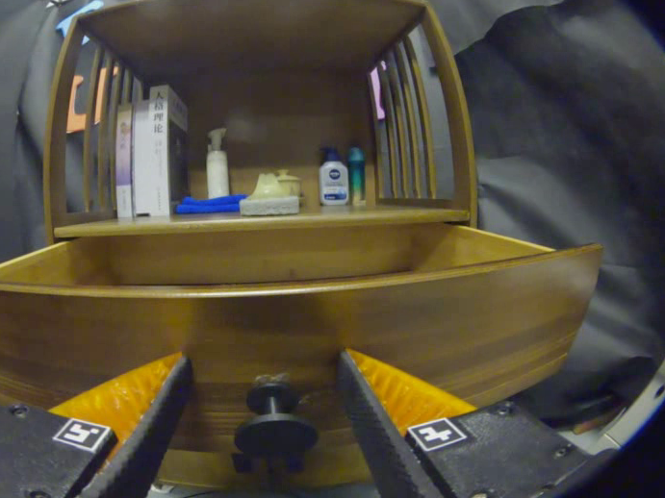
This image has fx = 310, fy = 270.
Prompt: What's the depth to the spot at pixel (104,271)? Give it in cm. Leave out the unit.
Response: 34.1

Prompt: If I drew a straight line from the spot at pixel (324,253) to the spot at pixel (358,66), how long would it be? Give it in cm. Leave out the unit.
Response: 48.4

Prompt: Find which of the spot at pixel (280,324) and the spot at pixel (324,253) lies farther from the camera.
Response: spot at pixel (324,253)

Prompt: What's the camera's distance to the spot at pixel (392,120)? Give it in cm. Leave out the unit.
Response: 53.9

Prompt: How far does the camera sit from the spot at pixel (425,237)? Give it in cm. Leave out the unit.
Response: 44.2

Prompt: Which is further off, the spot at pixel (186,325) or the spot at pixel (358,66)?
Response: spot at pixel (358,66)

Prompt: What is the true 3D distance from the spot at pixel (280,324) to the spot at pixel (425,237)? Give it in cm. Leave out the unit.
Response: 34.8

